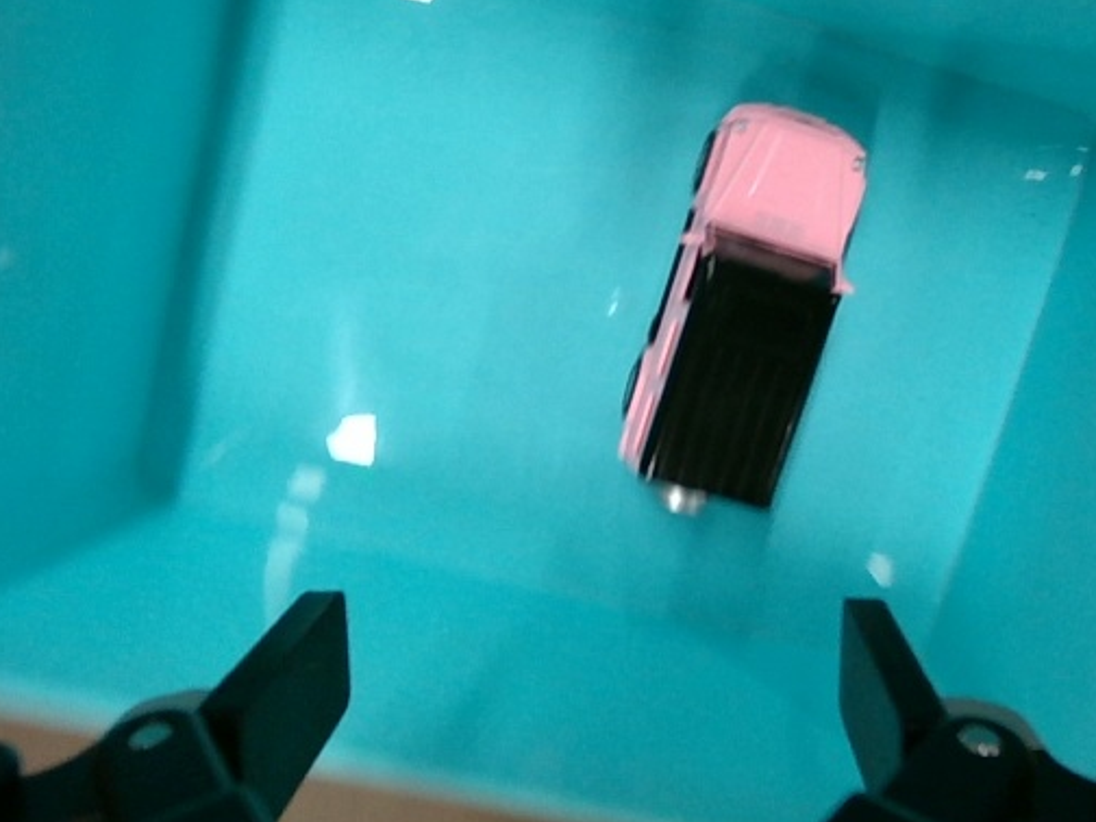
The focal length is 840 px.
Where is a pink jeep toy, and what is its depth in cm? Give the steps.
Position in the image: (744, 316)
Endpoints: (686, 499), (810, 116)
Size in the image = √((810 − 686)² + (499 − 116)²) = 403 px
Real size ≈ 12.0 cm
Depth = focal length × real size ÷ size in the image = 840 × 12.0 ÷ 403 = 25.0 cm
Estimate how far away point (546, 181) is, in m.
0.275
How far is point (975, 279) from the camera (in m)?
0.290
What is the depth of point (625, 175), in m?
0.276
